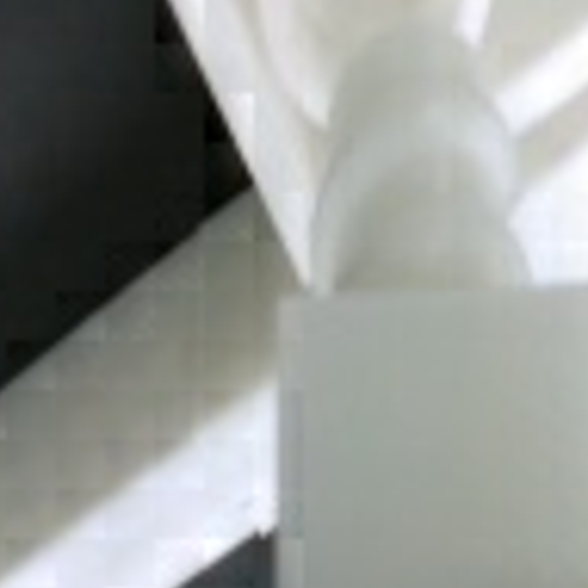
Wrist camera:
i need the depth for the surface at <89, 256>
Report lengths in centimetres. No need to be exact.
It's roughly 20 centimetres from the lens.
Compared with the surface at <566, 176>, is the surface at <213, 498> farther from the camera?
yes
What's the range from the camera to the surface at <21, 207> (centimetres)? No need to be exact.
The surface at <21, 207> sits about 20 centimetres away.
